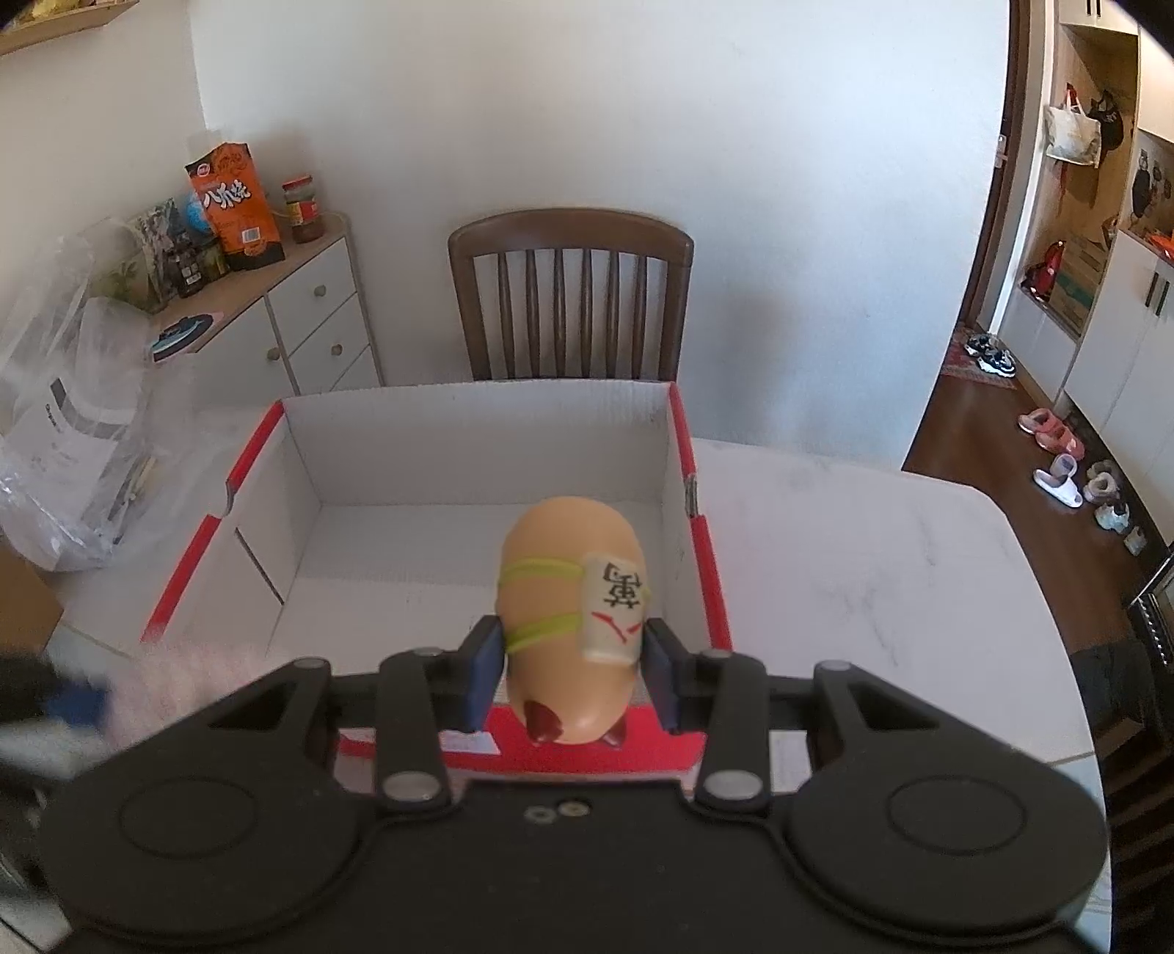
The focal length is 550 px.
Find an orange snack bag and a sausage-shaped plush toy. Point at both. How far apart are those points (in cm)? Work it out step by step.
Orange snack bag: at (226, 183), depth ~ 72.7 cm
Sausage-shaped plush toy: at (572, 584), depth ~ 13.5 cm
Difference across the image ~ 87.7 cm
Depth difference = 72.7 - 13.5 = 59.2 cm
Straight-line distance = sqrt(difference across the image**2 + depth difference**2) = sqrt(87.7**2 + 59.2**2) = 105.8 cm
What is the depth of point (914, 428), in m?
1.127
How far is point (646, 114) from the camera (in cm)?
77.3
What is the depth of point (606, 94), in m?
0.755
